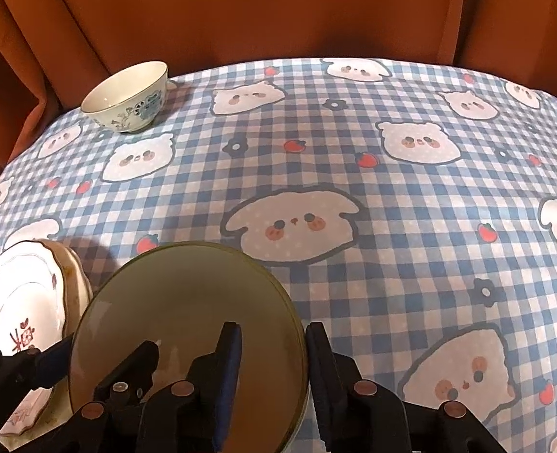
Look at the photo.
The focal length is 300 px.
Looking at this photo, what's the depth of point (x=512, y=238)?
Its depth is about 9.1 inches.
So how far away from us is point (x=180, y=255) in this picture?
Looks like 5.7 inches.
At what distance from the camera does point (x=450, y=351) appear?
About 7.2 inches.
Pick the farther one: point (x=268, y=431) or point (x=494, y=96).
Point (x=494, y=96) is the more distant one.
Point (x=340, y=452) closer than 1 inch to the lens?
No.
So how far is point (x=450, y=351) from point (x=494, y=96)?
Looks like 17.9 inches.
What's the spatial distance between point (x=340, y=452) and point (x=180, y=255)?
About 4.6 inches, straight-line.
